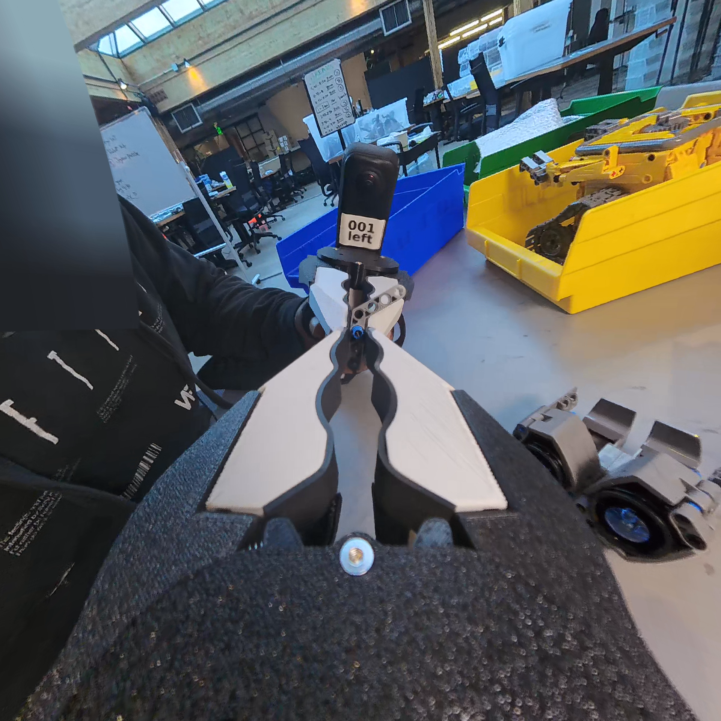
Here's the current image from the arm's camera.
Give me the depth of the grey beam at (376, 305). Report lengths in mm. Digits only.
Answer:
157
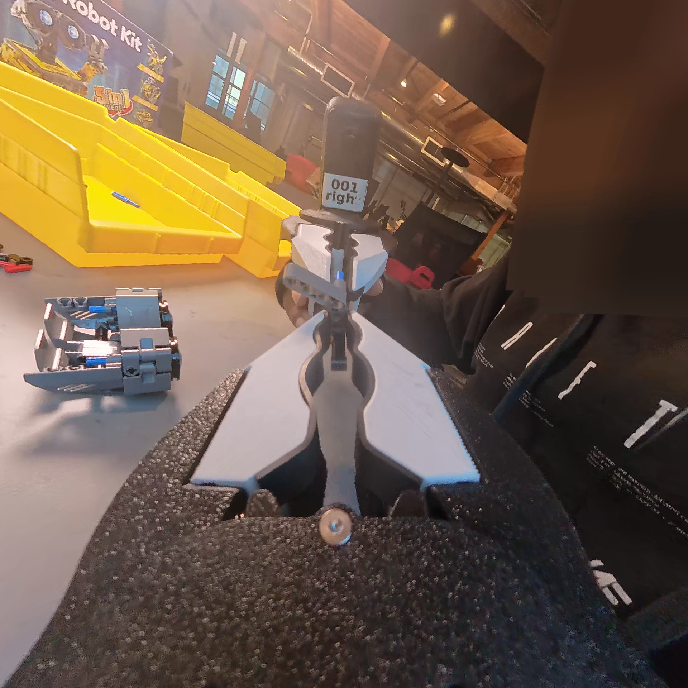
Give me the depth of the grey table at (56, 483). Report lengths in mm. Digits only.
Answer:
135
